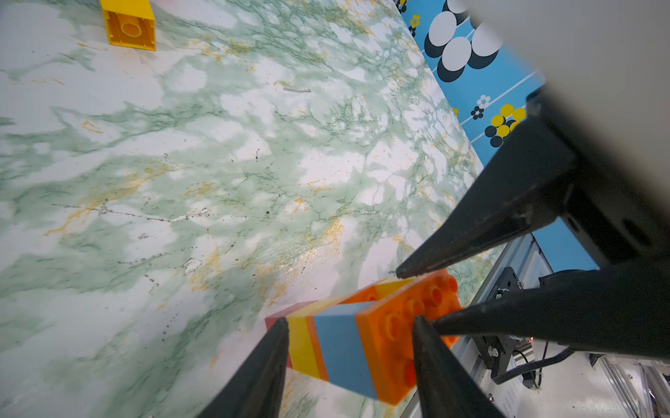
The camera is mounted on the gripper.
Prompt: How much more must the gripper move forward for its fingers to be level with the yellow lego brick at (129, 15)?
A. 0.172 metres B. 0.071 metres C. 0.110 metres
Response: A

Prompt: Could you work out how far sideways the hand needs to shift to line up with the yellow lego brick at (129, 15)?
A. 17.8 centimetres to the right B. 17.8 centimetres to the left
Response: B

